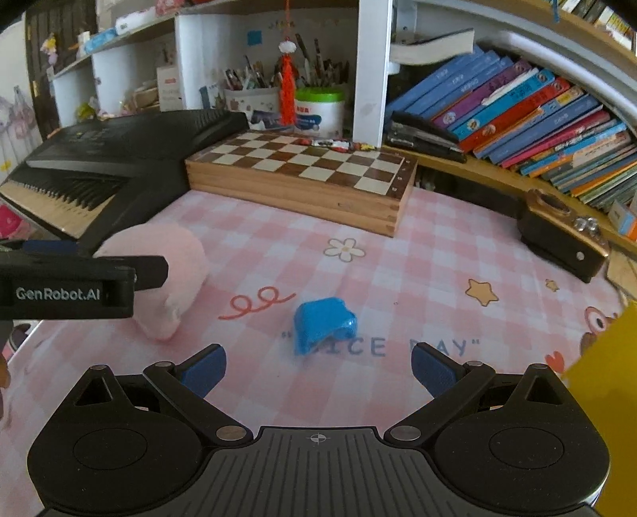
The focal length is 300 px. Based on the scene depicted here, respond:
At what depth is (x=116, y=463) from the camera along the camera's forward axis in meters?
0.039

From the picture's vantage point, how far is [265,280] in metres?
0.260

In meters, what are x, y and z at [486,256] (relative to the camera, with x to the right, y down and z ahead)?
(0.186, -0.021, 0.296)

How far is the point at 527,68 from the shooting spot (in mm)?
282

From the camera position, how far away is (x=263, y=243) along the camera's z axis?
297mm

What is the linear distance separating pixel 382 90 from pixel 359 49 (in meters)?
0.067

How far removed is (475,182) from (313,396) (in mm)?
395

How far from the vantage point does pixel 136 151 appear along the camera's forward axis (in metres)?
0.413

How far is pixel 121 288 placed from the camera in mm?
92

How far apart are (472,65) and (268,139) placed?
33.8 centimetres

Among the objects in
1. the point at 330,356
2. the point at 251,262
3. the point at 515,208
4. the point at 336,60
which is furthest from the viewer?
the point at 336,60

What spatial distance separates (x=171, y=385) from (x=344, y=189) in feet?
0.858

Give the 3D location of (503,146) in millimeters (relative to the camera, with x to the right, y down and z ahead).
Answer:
(295, -207, 380)

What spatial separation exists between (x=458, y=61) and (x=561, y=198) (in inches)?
10.84

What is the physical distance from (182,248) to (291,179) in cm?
16.1

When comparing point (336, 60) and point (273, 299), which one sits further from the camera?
point (336, 60)

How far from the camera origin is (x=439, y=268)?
0.279 meters

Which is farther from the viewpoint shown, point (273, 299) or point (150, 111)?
point (150, 111)

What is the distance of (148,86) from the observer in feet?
2.094

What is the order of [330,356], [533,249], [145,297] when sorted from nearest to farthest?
[145,297], [330,356], [533,249]

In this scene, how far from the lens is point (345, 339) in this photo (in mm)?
217

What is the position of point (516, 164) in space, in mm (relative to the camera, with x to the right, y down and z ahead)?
(323, -183, 388)

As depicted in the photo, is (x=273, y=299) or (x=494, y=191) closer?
(x=273, y=299)
